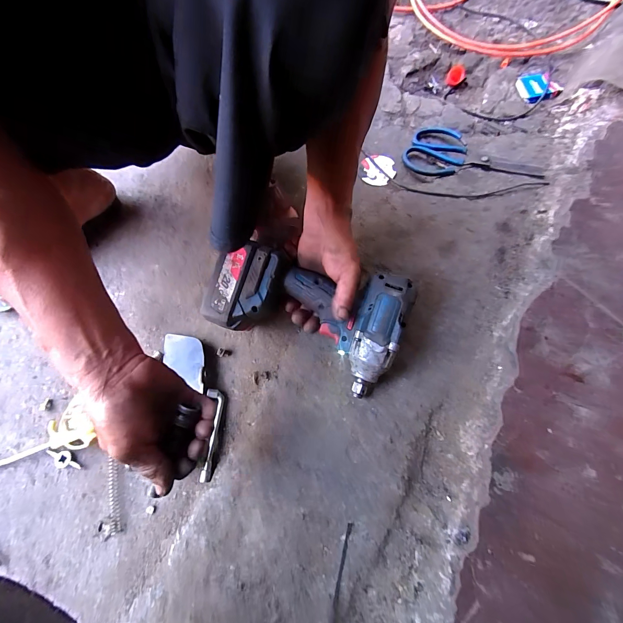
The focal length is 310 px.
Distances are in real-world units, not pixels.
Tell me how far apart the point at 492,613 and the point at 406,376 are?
233 millimetres

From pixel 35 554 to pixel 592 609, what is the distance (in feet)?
1.961

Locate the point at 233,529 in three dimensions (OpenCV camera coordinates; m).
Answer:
(-0.087, 0.242, 0.354)

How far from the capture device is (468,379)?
39.7 centimetres

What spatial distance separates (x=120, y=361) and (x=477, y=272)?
0.454 meters

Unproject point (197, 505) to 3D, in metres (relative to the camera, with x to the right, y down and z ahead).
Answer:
(-0.133, 0.227, 0.372)

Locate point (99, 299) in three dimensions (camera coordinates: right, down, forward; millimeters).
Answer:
(-192, -12, 285)

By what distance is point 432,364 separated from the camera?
0.402 meters

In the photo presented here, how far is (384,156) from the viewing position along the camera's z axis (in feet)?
1.840

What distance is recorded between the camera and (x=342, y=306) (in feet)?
1.168

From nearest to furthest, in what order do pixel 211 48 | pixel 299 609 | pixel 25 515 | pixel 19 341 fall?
pixel 211 48, pixel 299 609, pixel 25 515, pixel 19 341

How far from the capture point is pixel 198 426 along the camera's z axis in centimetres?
30.5

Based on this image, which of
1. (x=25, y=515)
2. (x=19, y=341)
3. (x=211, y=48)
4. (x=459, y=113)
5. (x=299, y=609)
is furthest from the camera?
(x=459, y=113)

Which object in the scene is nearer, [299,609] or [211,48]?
[211,48]

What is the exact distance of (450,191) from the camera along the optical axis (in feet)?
1.646

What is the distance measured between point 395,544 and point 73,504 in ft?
1.247

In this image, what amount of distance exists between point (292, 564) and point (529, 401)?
31.9cm

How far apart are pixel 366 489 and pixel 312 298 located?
226 mm

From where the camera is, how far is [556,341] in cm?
39.8

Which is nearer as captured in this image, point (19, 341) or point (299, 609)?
point (299, 609)

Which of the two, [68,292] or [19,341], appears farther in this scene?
[19,341]

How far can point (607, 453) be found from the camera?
355 mm

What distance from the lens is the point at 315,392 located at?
1.305 feet
